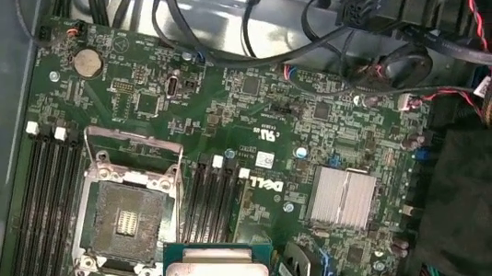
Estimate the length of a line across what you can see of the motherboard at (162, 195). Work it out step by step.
Physical size ~ 30.3 cm
Opposite edges: (16, 172), (395, 234)
Apparent size = sqrt((395 - 16)**2 + (234 - 172)**2) = 384 px
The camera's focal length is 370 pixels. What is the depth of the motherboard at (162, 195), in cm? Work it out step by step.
Distance from the camera = focal length * physical size / apparent size = 370 * 30.3 / 384 = 29.2 cm
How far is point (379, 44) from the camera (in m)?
0.269
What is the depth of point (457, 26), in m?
0.208
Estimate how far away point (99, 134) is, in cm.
27.8
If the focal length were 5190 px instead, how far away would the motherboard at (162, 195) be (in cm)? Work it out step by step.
Distance from the camera = focal length * physical size / apparent size = 5190 * 30.3 / 384 = 409.5 cm
